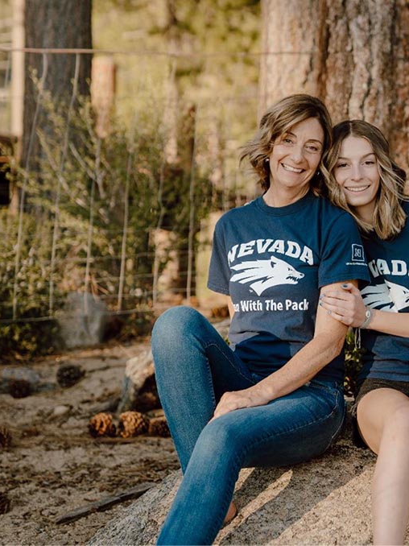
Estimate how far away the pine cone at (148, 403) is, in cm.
442.6
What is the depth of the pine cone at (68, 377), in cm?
512.5
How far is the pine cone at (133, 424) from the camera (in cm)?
416.4
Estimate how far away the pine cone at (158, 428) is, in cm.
418.8
